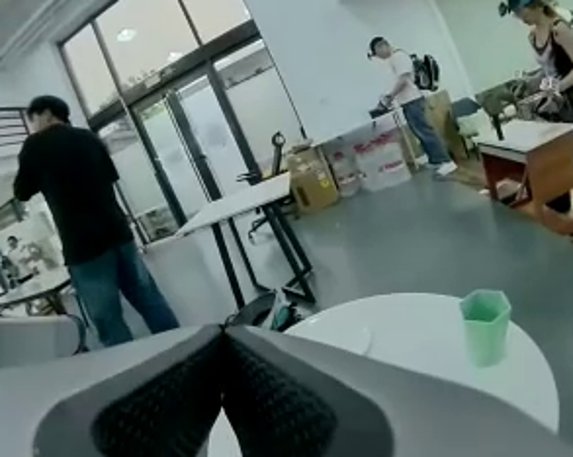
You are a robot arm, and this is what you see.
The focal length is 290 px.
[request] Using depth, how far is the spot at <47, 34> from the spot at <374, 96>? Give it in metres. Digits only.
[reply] 5.669
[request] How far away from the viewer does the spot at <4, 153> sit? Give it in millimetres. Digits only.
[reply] 3340
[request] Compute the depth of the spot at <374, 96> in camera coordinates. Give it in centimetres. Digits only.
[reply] 375.8
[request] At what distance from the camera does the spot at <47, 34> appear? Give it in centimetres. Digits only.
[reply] 345.1
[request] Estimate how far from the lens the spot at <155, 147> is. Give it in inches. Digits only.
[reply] 176.2
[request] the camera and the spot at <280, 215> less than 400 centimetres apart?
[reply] Yes.
